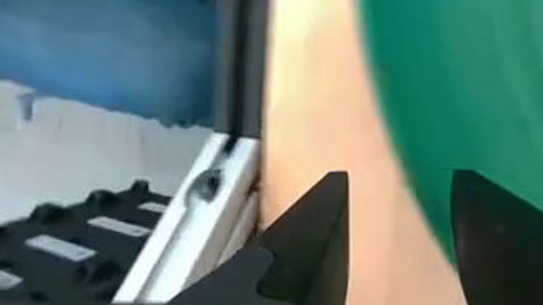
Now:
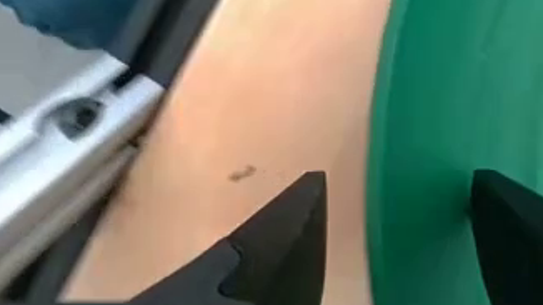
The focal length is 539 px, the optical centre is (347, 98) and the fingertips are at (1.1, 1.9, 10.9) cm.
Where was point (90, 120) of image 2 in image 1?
[217, 185]
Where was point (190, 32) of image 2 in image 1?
[257, 89]
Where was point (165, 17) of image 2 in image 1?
[239, 84]
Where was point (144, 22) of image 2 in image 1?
[225, 95]
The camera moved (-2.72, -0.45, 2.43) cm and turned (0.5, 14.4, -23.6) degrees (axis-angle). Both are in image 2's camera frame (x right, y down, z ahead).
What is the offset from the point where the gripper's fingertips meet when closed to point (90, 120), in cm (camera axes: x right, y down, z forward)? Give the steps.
Same point in image 1: (217, 185)
Lens distortion: small
Corrected for the turn = (217, 185) rotated by (-0.5, -14.4, 23.6) degrees = (36, 104)
Parallax in x = 36 - 90 = -54 px
Pixels from centre = 36 - 347 = -311 px
Depth = (focal length * move right - pixels from centre * move ahead) / parallax = (539 * (-2.72) - (-311) * 2.43) / (-54) = (-1466.08 - (-755.73)) / (-54) = -710.35 / (-54) = 13.2 cm
Right of the camera = (x - centre x) * depth / focal length = (90 - 347) * 13.2 / 539 = -6.3 cm
Down from the camera = (y - centre y) * depth / focal length = (120 - 98) * 13.2 / 539 = 0.5 cm
Offset = (right, down, depth) - fingertips = (-6.3, 0.5, 13.2) - (1.1, 1.9, 10.9) = (-7.4, -1.4, 2.3) cm
Between the fingers? no
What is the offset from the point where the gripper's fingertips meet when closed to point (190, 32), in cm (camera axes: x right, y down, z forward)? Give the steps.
Same point in image 1: (257, 89)
Lens distortion: small
Corrected for the turn = (257, 89) rotated by (-0.5, -14.4, 23.6) degrees = (124, 26)
Parallax in x = 124 - 190 = -66 px
Pixels from centre = 124 - 347 = -223 px
Depth = (focal length * move right - pixels from centre * move ahead) / parallax = (539 * (-2.72) - (-223) * 2.43) / (-66) = (-1466.08 - (-541.89)) / (-66) = -924.19 / (-66) = 14.0 cm
Right of the camera = (x - centre x) * depth / focal length = (190 - 347) * 14.0 / 539 = -4.1 cm
Down from the camera = (y - centre y) * depth / focal length = (32 - 98) * 14.0 / 539 = -1.7 cm
Offset = (right, down, depth) - fingertips = (-4.1, -1.7, 14.0) - (1.1, 1.9, 10.9) = (-5.2, -3.6, 3.1) cm
Between the fingers? no
